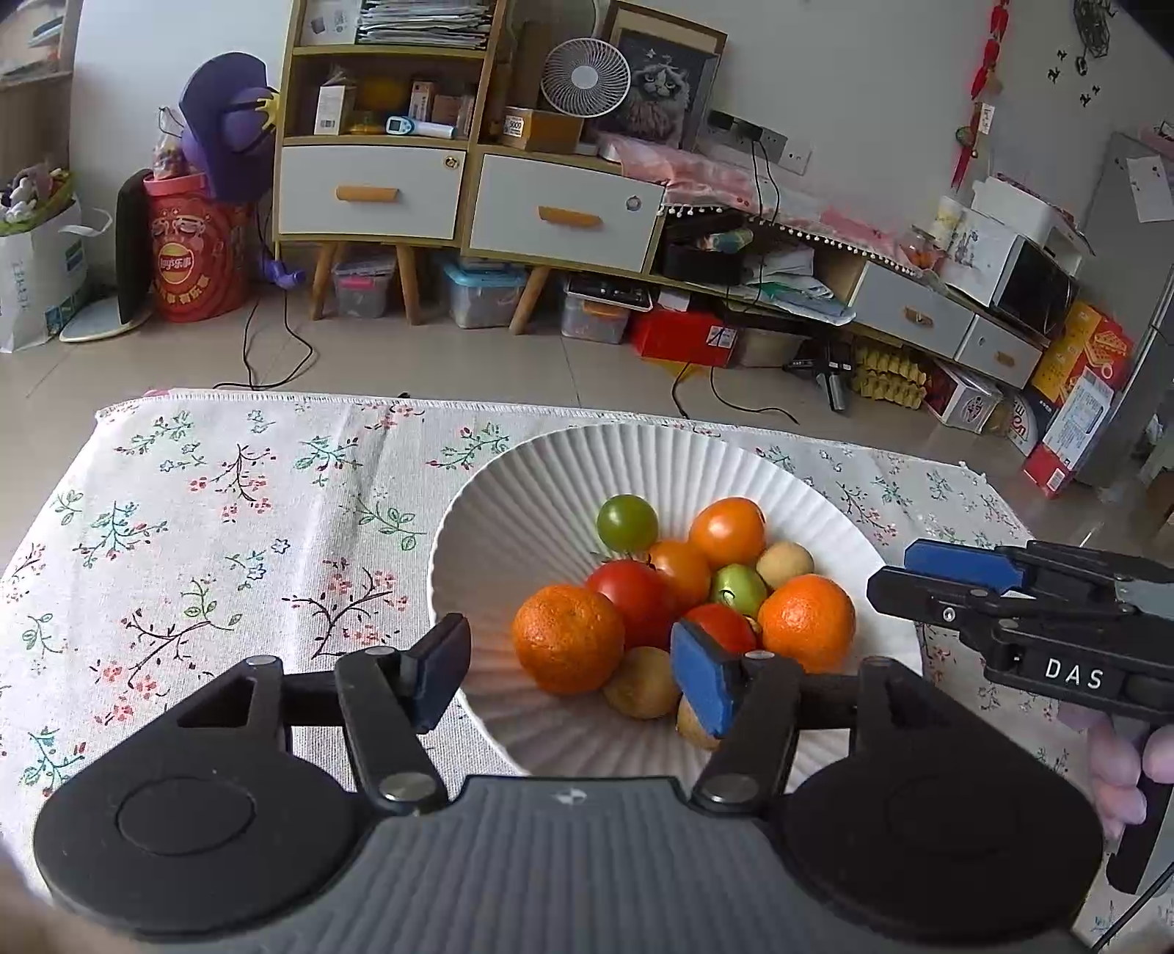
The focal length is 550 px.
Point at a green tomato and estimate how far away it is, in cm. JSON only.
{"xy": [626, 523], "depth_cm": 23.0}
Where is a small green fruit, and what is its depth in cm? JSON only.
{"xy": [739, 589], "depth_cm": 21.9}
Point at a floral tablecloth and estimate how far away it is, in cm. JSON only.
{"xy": [221, 529], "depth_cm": 22.3}
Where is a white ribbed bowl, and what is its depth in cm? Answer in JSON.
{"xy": [822, 507], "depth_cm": 26.0}
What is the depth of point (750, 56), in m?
0.933
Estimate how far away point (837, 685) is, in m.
0.090
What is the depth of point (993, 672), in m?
0.124
